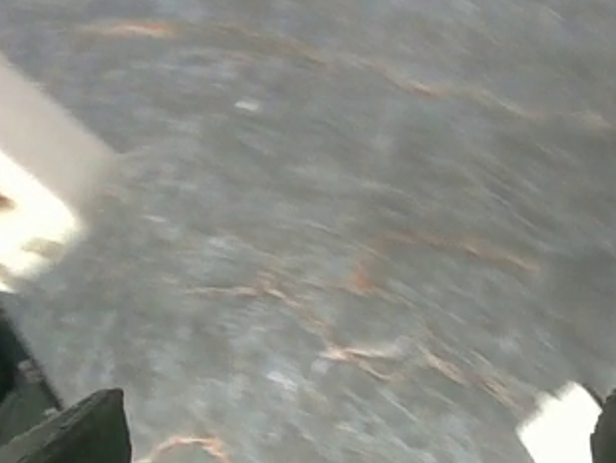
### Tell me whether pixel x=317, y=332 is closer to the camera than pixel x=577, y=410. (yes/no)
no

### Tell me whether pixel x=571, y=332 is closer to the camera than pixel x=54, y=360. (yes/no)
yes

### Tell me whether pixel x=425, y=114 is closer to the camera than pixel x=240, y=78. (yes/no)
yes

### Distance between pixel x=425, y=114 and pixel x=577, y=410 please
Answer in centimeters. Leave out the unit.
11.9

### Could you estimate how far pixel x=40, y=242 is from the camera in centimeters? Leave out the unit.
16.5

